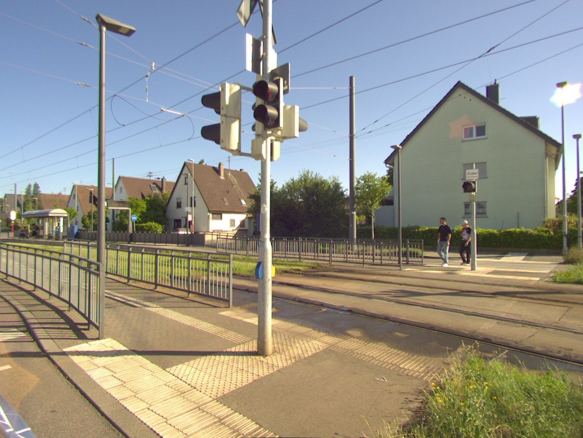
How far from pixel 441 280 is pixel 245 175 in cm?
4835

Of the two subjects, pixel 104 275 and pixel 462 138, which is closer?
pixel 104 275

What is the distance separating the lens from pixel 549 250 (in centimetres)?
1964

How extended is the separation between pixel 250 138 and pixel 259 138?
1.05 feet

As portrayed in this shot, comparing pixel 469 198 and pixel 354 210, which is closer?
pixel 354 210

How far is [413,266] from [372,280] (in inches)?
165

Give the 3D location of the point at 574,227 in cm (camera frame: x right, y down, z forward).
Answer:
(1487, 46, 1951)

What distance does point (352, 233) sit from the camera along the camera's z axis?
75.8 ft

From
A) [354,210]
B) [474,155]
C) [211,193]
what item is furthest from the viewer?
[211,193]

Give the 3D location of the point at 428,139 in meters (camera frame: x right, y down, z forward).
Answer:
(10.66, -6.00, 28.59)

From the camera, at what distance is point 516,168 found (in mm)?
25282

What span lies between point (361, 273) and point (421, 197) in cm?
1911

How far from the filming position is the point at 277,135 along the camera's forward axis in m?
4.33

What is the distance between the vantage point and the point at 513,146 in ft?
83.4

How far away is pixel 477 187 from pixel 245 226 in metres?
30.9

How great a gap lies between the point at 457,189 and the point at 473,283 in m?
19.9

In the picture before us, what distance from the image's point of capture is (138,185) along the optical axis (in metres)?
60.3

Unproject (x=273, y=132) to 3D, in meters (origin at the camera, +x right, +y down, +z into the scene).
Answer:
(-0.21, -0.95, 4.14)

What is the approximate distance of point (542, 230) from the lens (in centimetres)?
2028

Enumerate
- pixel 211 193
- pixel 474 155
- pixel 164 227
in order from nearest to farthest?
pixel 474 155
pixel 211 193
pixel 164 227

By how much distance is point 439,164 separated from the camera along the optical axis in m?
28.1

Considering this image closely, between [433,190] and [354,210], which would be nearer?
[354,210]

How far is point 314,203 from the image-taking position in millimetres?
28250
